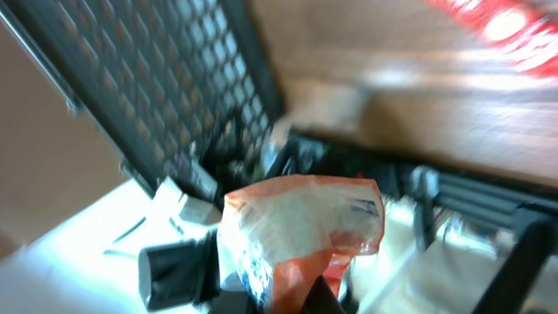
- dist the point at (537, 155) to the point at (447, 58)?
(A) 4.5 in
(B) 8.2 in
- (A) 4.5 in
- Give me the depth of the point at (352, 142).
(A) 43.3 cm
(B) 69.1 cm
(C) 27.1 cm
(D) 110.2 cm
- (A) 43.3 cm
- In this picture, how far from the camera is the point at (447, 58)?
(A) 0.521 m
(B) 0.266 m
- (B) 0.266 m
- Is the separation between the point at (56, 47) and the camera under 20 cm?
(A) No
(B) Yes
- (A) No
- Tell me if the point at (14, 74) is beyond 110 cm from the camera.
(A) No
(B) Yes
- (A) No
